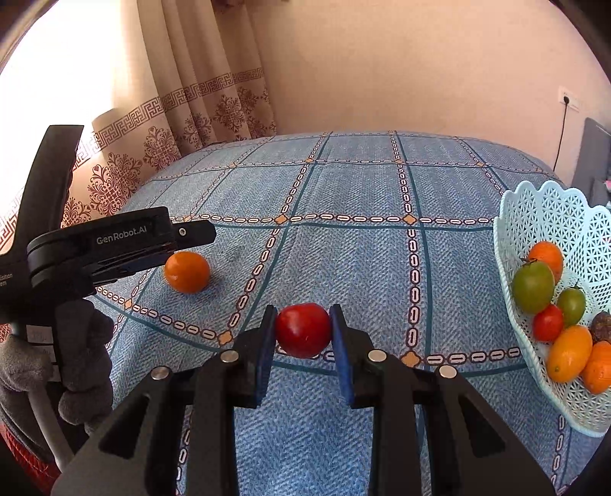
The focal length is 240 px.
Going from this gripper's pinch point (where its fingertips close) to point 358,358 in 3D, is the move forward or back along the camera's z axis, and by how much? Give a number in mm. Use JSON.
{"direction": "back", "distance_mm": 53}

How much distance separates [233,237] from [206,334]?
0.11 meters

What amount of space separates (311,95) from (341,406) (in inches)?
44.39

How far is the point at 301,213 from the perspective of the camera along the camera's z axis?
0.796ft

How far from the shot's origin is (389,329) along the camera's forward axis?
143mm

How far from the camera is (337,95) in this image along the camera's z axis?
0.87 m

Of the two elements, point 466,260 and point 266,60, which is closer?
point 466,260

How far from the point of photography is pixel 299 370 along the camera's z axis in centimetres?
13.5

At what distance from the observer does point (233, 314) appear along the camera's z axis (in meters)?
0.17

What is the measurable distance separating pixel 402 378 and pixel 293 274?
0.14 meters

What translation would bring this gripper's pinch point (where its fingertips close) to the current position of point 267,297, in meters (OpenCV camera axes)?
(-0.029, -0.001, 0.051)

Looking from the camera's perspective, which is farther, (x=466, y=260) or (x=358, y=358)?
(x=466, y=260)

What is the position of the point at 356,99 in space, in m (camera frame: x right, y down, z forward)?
(0.234, -0.675, 0.864)

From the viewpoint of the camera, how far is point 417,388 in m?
0.06

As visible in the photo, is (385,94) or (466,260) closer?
(466,260)

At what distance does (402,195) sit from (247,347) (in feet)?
0.72

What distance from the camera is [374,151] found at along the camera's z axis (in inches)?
12.87

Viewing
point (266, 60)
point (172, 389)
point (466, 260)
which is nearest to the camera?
point (172, 389)

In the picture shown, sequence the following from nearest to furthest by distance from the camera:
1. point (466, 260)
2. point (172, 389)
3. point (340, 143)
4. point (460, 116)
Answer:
1. point (172, 389)
2. point (466, 260)
3. point (340, 143)
4. point (460, 116)

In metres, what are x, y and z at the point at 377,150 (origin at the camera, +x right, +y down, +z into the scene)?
(0.116, -0.158, 0.329)

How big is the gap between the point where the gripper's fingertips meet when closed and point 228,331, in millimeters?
70

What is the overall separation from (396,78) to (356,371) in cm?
108.5

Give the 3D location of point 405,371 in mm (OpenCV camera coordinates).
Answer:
(34, 40, 65)

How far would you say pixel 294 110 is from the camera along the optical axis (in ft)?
3.21

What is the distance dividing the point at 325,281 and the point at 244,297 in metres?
0.07

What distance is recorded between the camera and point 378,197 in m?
0.24

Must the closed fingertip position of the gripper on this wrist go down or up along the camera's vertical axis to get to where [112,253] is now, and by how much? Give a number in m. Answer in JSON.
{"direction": "up", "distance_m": 0.036}
